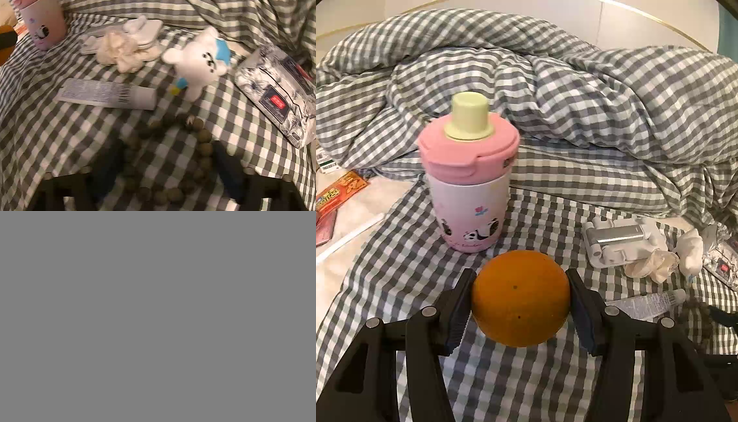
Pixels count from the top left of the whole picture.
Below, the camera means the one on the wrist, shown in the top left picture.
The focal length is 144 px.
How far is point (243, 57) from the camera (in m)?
0.18
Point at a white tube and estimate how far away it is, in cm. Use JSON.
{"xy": [108, 94], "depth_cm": 12.7}
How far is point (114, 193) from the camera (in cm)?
9.0
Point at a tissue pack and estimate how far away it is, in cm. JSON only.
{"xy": [279, 91], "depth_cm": 12.5}
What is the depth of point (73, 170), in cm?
9.2
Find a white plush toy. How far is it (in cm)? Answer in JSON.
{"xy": [201, 61], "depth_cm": 11.8}
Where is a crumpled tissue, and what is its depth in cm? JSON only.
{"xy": [119, 52], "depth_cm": 12.8}
